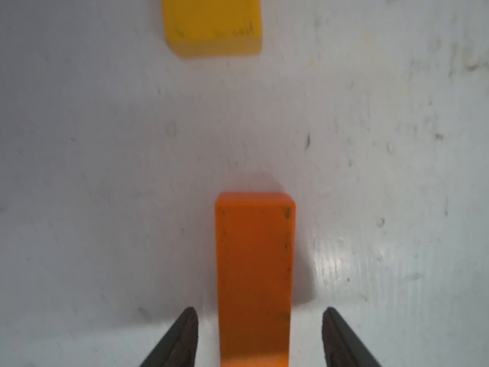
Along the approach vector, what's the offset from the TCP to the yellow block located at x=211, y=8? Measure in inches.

0.7 in more.

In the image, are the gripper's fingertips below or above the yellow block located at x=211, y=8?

The gripper's fingertips appear below the yellow block located at x=211, y=8 in the image.

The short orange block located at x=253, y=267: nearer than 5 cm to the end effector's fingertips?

Yes

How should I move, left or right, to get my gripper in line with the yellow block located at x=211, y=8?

Should be left.

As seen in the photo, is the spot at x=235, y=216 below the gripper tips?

No.

